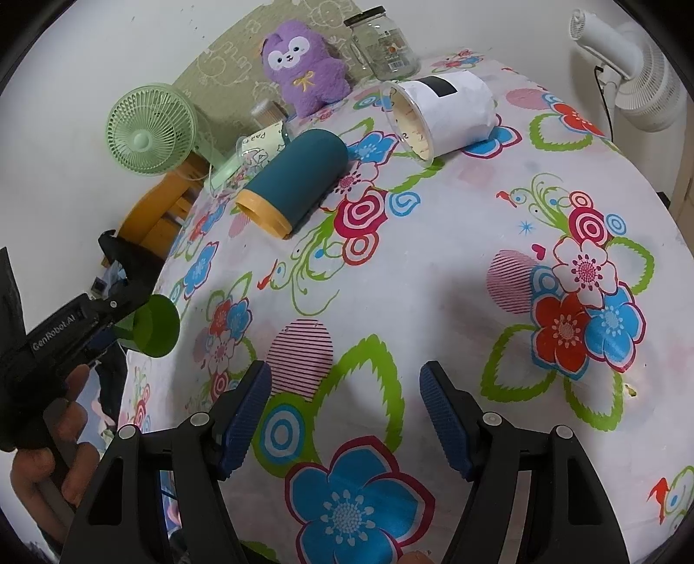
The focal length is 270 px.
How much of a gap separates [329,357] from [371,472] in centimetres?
7.1

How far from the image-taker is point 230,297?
248 mm

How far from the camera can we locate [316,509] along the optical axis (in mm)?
111

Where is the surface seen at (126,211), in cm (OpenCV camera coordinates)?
(-83.4, -32.7, 73.0)

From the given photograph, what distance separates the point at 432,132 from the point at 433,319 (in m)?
0.123

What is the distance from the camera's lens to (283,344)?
7.11 inches

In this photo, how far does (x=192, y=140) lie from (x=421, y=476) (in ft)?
1.976

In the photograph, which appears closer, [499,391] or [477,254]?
[499,391]

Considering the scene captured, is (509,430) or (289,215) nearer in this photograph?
(509,430)

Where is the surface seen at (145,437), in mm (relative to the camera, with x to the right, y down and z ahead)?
(-65, 46, 60)

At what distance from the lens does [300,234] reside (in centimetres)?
23.3

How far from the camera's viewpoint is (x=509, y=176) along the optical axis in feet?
0.473

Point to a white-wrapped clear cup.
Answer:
(440,115)

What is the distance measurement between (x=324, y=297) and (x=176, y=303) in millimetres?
275

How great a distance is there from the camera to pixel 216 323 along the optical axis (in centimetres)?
24.1

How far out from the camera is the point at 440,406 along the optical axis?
0.087m

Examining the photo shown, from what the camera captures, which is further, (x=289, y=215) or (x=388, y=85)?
(x=289, y=215)

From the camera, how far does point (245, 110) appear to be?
49.9 centimetres
